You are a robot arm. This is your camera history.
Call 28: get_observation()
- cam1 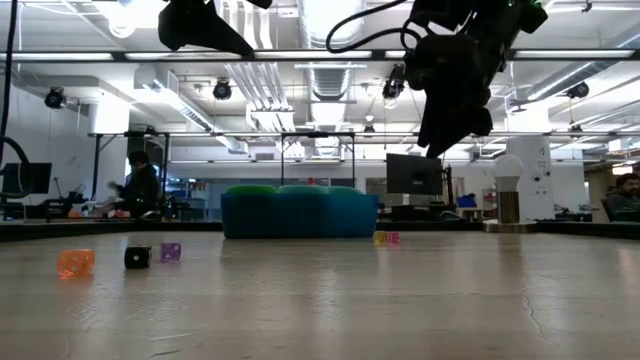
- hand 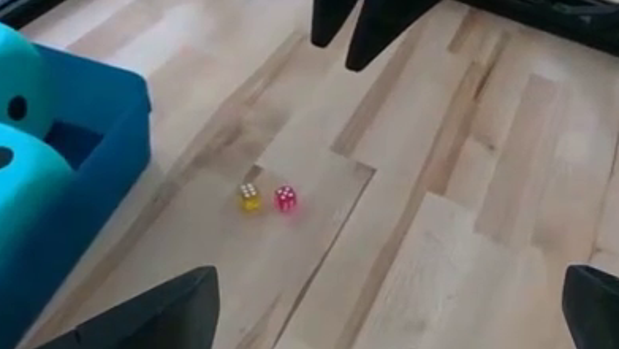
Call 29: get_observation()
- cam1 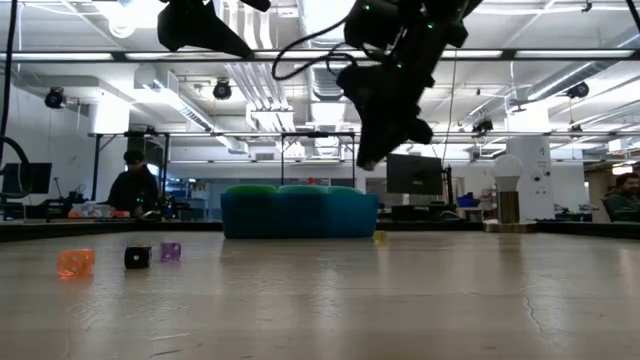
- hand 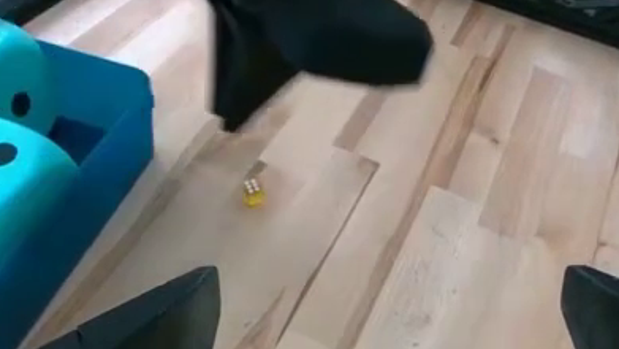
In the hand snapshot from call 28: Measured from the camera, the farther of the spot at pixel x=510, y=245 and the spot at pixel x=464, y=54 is the spot at pixel x=464, y=54.
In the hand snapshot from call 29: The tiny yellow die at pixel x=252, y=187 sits 383 millimetres from the camera.
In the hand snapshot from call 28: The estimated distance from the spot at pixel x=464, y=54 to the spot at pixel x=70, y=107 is 366 millimetres.
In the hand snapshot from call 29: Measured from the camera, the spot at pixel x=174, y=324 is 85 millimetres away.
